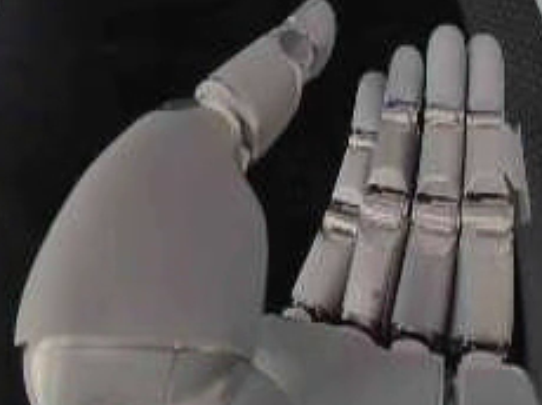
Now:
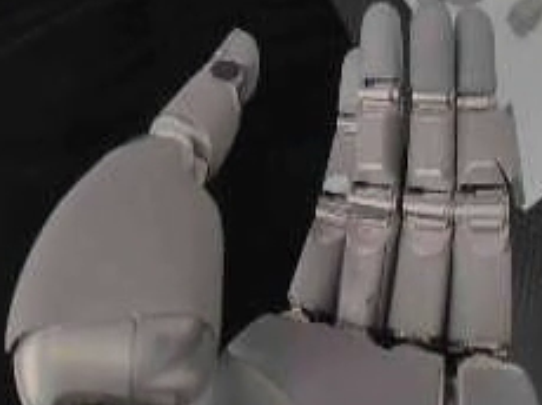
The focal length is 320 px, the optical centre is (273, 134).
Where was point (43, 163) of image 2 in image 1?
[121, 44]
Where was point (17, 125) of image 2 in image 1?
[98, 7]
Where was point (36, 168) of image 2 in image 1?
[114, 48]
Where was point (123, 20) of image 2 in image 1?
out of view
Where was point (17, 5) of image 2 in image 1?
out of view
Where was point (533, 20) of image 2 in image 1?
out of view
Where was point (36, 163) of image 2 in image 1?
[114, 43]
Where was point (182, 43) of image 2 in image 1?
out of view
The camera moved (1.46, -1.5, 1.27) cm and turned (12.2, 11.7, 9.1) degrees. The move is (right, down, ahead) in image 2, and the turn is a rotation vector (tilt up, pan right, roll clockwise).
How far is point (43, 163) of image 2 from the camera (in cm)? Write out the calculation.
In image 1: (121, 44)
Lens distortion: too large to triangulate
Depth by eye ≈ 75.2 cm
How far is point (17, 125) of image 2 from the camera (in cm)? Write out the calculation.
In image 1: (98, 7)
Lens distortion: too large to triangulate
Depth by eye ≈ 81.2 cm
